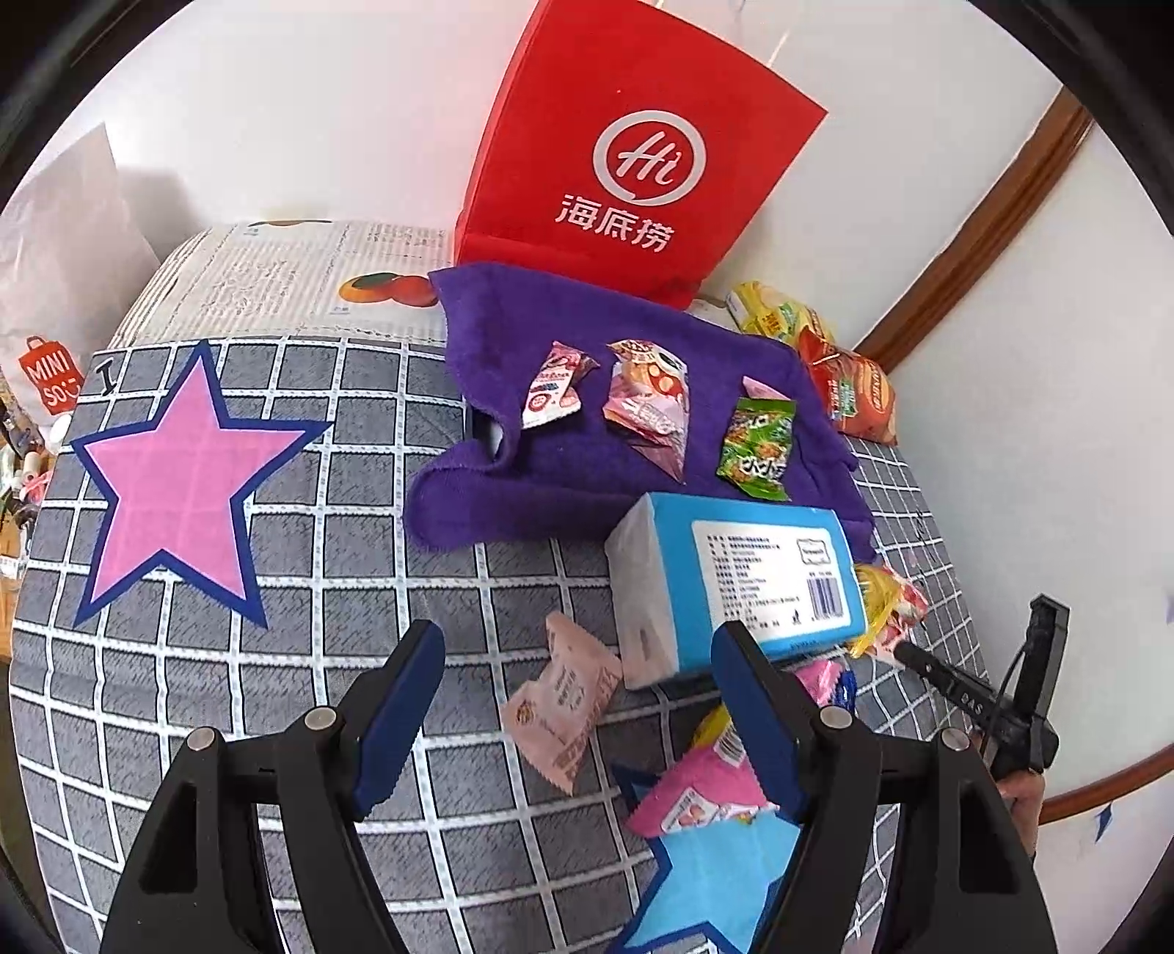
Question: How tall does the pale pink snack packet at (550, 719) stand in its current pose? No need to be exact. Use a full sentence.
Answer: The pale pink snack packet at (550, 719) rises 3cm from the tabletop.

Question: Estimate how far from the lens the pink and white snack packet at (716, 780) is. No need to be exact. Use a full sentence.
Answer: Measured from the camera, the pink and white snack packet at (716, 780) is 17cm away.

